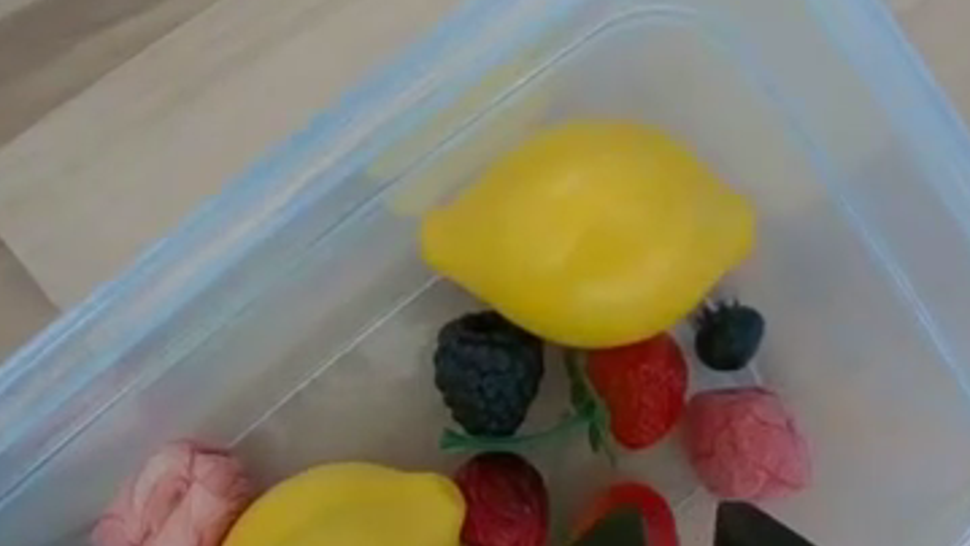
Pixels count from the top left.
Input: If the screen darkens row by row starting at the top, which of the red strawberry located at [503, 531] or the dark berry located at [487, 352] goes dark first?
a: the dark berry
b: the red strawberry
Output: a
Input: Sweeping your gaze down the frame from its upper edge, which would you notice first, the dark berry or the red strawberry located at [503, 531]?
a: the dark berry
b: the red strawberry
Output: a
